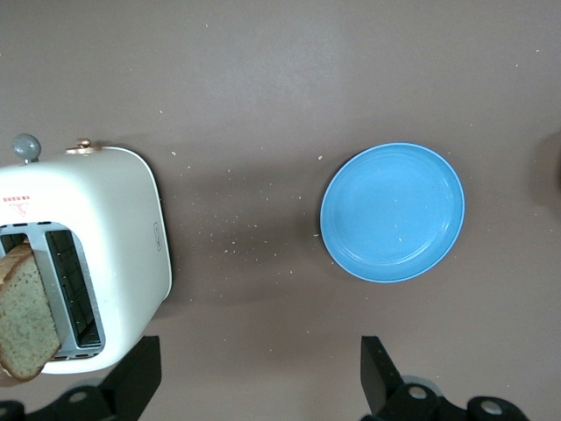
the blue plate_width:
198 mm
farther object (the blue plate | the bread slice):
the blue plate
